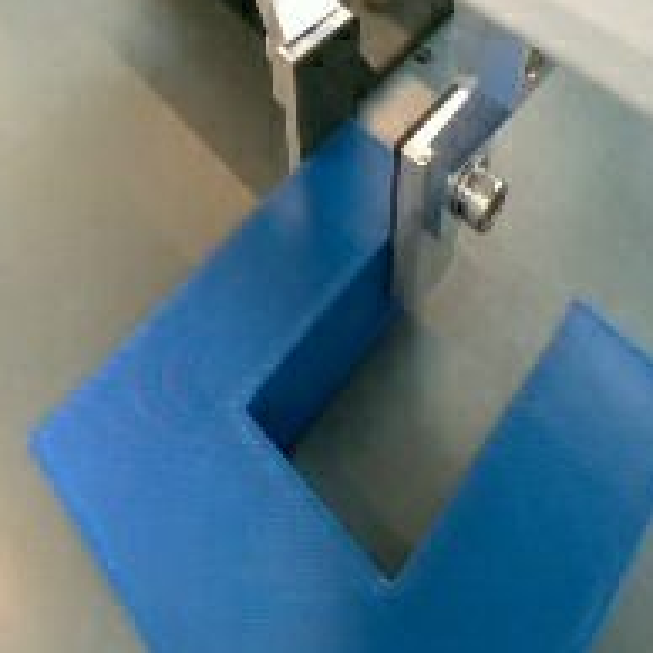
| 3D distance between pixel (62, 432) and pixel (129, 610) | 34 millimeters |
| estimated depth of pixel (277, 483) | 107 millimeters |
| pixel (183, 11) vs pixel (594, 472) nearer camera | pixel (594, 472) |
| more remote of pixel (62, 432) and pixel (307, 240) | pixel (307, 240) |
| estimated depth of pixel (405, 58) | 201 millimeters |
